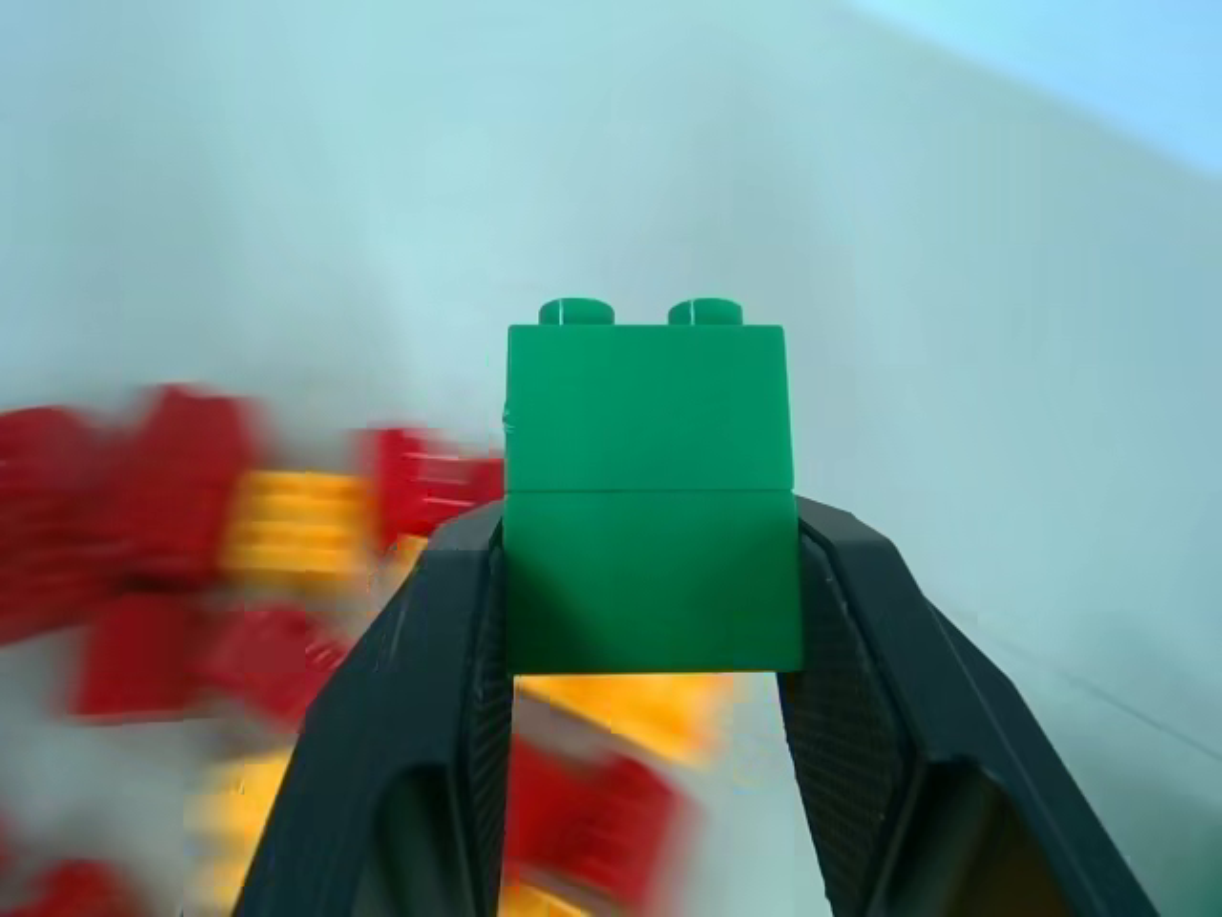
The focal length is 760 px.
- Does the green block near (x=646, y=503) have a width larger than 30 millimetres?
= nope
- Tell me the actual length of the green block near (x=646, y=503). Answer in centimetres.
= 3.1
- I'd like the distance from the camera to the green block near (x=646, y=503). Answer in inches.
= 3.3
